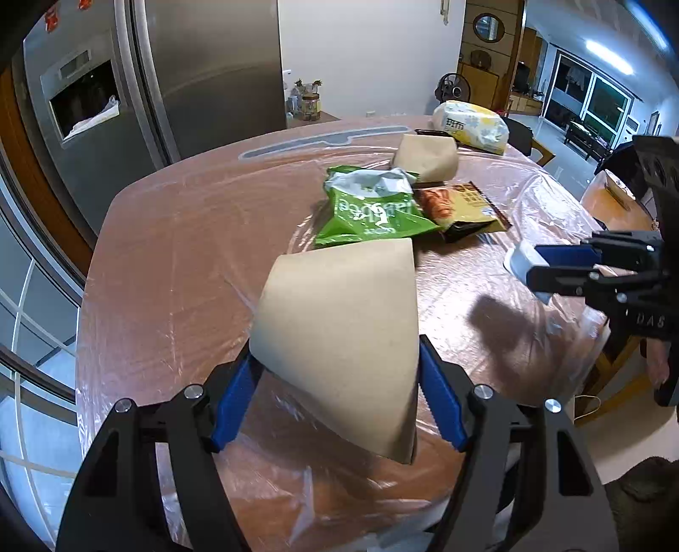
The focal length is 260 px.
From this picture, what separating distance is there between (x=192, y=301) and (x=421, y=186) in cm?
23.6

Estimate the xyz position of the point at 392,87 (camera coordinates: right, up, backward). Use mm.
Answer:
(409, 1376, -1479)

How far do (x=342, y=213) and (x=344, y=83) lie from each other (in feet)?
5.370

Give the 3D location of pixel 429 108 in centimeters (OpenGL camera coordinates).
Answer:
(80.1, 144.5, -178.2)

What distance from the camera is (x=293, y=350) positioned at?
0.290 ft

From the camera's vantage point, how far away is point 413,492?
99 mm

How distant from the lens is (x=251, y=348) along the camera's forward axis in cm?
9.8

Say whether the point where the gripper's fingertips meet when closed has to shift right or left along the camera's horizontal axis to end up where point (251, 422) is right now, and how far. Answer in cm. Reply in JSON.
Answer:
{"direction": "left", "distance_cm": 4.8}

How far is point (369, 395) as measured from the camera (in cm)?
8.6

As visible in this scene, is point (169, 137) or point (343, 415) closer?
point (343, 415)

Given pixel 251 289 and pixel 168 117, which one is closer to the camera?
pixel 251 289

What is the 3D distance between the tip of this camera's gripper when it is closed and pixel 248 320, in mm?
68

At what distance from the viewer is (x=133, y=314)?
0.162 metres

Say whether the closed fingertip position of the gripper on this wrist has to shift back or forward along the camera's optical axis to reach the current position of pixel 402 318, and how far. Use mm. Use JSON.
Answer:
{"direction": "back", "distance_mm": 34}

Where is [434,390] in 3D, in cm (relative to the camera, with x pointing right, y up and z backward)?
(3.6, -4.1, -8.4)

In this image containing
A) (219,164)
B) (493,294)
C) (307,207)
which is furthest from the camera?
(219,164)

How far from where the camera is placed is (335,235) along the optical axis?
18.8 cm

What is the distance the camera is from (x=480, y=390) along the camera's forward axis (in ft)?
0.226

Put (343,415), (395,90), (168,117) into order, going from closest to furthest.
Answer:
(343,415), (168,117), (395,90)

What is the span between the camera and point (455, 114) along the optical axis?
31.0cm

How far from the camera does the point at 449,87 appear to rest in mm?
1461

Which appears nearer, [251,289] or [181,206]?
[251,289]

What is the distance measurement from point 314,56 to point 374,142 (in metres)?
1.338

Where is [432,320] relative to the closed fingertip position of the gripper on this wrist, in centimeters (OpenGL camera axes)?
(6.5, 0.6, -3.6)

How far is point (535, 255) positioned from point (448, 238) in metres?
0.081

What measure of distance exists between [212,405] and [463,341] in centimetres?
15.2

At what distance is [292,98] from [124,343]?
5.030ft
